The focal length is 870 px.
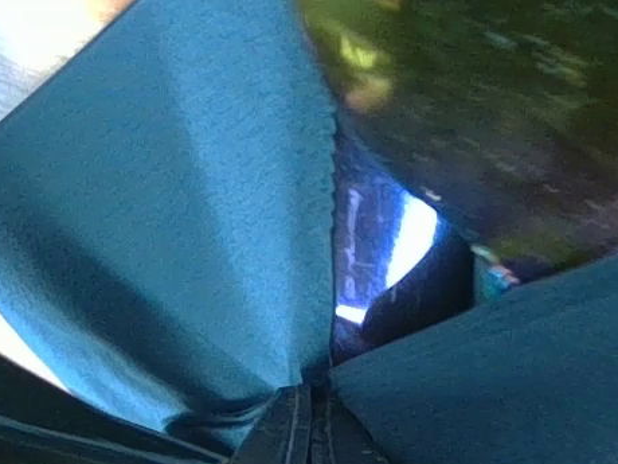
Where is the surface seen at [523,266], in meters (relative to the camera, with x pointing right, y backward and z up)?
(0.025, -0.099, -0.004)

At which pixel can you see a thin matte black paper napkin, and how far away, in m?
(156, 213), 0.140 m

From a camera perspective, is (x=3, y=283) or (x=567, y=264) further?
(x=3, y=283)

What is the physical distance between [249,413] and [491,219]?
0.269 feet

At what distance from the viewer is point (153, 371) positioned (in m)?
0.177

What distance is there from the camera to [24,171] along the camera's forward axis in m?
0.157

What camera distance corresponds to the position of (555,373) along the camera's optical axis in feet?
0.343

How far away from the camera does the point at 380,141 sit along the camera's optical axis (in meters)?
0.100

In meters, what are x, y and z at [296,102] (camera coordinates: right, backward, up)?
(-0.001, -0.106, 0.015)

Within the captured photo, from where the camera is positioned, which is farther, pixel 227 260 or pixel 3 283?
pixel 3 283

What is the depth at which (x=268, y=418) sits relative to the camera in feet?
0.428

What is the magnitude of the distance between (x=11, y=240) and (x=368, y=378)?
8.8 cm

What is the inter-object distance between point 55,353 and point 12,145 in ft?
0.210

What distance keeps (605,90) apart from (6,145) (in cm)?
11.0

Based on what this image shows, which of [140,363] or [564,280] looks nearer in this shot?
[564,280]

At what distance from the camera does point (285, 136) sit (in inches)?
4.36

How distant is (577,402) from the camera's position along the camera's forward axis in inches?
4.15

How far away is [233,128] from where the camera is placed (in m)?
0.116
